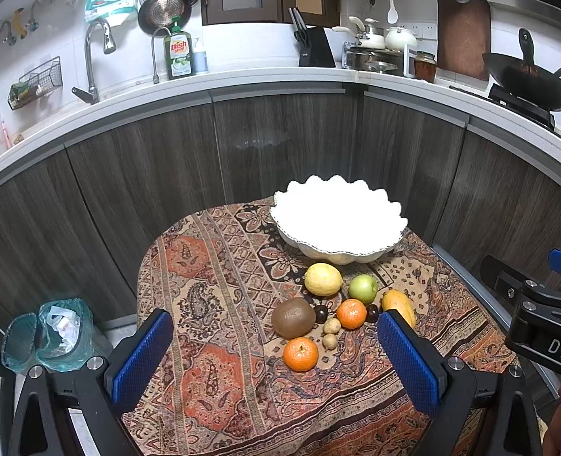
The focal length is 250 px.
I need to know which of the spot at pixel (289, 262) and the green apple at (363, 288) is farther from the camera. -> spot at pixel (289, 262)
Find the distance between the kiwi at (293, 318) and the spot at pixel (326, 44). Answer in centimetres. Leave out the unit. -> 120.5
From where the camera stands, is the spot at pixel (326, 44) or the kiwi at (293, 318) closer? -> kiwi at (293, 318)
Please report the distance between the lens and the small cloth-covered table at (218, 370). Answer in centimetres. Leave out the unit. -> 30.1
